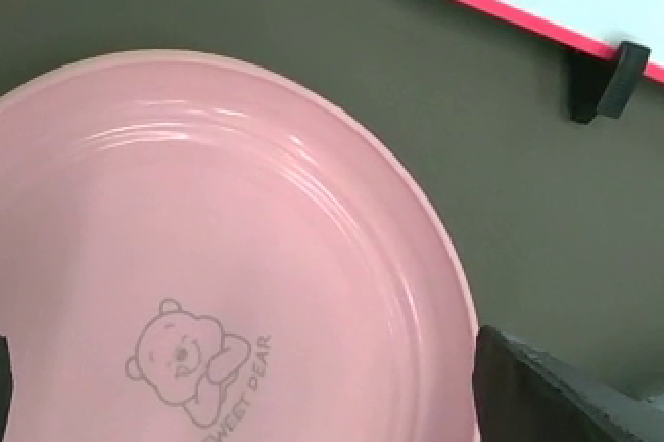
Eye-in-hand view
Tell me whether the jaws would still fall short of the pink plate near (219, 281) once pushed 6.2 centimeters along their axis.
Yes.
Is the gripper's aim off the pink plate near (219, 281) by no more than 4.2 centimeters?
No.
